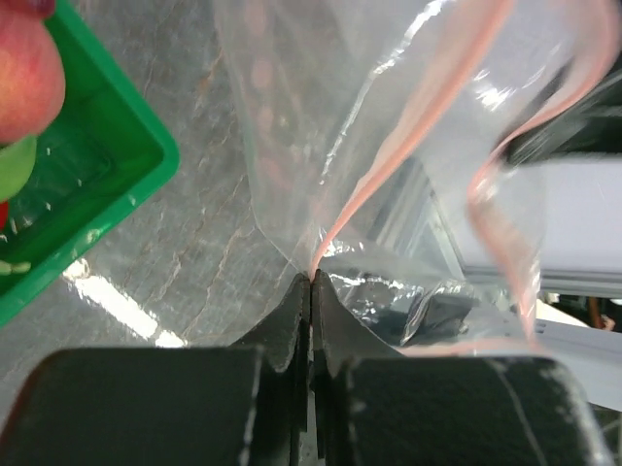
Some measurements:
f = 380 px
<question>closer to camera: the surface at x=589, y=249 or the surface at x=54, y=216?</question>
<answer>Between the surface at x=54, y=216 and the surface at x=589, y=249, the nearer to the camera turns out to be the surface at x=54, y=216.</answer>
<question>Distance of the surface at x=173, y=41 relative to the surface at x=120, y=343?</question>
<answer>The real-world distance between the surface at x=120, y=343 and the surface at x=173, y=41 is approximately 24.4 cm.</answer>
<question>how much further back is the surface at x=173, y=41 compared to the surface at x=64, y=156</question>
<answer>The front-to-back separation from the surface at x=64, y=156 back to the surface at x=173, y=41 is 6.2 cm.</answer>
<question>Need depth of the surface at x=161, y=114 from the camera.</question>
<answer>The estimated depth of the surface at x=161, y=114 from the camera is 30.5 cm.</answer>
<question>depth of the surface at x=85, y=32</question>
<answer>Looking through the camera, the surface at x=85, y=32 is about 20.8 cm away.</answer>
